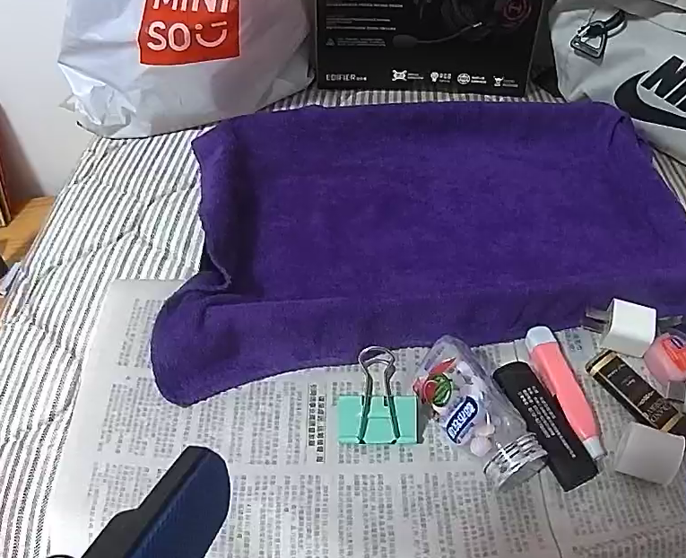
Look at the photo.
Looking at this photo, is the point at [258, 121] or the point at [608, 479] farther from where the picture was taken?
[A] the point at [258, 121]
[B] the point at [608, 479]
[A] the point at [258, 121]
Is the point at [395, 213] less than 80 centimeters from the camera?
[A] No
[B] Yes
[B] Yes
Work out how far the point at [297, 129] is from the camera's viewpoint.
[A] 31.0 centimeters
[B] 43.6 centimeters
[B] 43.6 centimeters
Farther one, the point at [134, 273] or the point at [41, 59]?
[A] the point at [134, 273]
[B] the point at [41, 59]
[B] the point at [41, 59]
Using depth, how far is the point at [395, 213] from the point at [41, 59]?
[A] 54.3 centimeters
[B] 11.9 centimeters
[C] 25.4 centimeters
[A] 54.3 centimeters
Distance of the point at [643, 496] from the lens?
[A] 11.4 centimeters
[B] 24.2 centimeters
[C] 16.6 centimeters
[B] 24.2 centimeters
